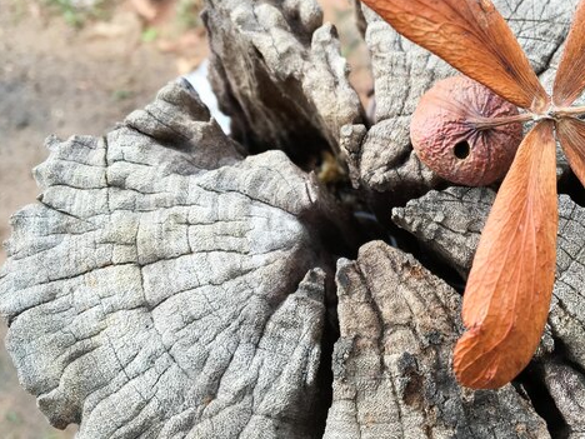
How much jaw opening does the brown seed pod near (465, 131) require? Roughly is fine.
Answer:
About 24 millimetres across.
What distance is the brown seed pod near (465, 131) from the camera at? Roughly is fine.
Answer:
Somewhere near 232 millimetres.
